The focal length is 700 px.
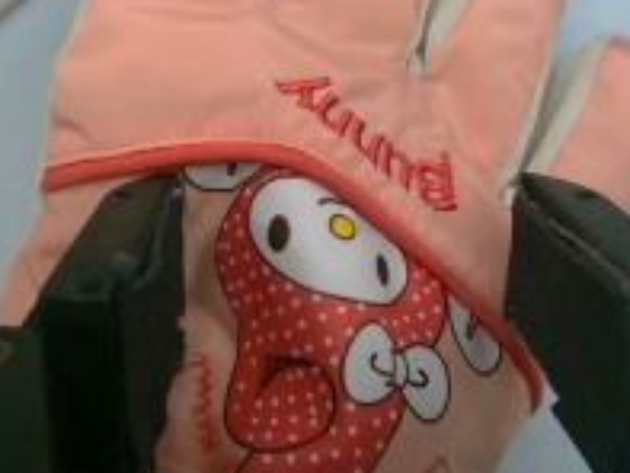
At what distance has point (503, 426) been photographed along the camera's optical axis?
10.0cm

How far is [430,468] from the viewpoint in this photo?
0.093 meters

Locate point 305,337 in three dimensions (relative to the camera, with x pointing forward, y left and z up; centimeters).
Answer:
(9.2, 0.1, -1.3)

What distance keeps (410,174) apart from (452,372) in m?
0.029

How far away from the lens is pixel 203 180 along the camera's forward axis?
99 millimetres

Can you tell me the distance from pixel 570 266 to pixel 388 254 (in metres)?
0.026

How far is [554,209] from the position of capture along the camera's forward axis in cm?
8.5

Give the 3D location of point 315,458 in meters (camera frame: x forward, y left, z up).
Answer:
(0.088, 0.000, -0.027)

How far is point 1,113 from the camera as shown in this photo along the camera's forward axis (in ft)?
0.500

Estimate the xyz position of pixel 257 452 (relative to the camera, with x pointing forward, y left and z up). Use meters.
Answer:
(0.088, 0.007, -0.027)

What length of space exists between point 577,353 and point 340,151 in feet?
0.140

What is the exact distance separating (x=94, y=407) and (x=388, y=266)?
0.044 m

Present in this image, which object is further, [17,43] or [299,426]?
[17,43]

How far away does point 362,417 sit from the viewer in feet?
0.296

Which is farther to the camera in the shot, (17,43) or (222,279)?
(17,43)

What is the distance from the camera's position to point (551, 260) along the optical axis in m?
0.083

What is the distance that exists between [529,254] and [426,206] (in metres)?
0.018

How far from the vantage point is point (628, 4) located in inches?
6.54

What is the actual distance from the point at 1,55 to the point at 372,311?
0.115 metres

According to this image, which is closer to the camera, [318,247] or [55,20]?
[318,247]

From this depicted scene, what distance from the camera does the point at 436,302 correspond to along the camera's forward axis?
0.097 m
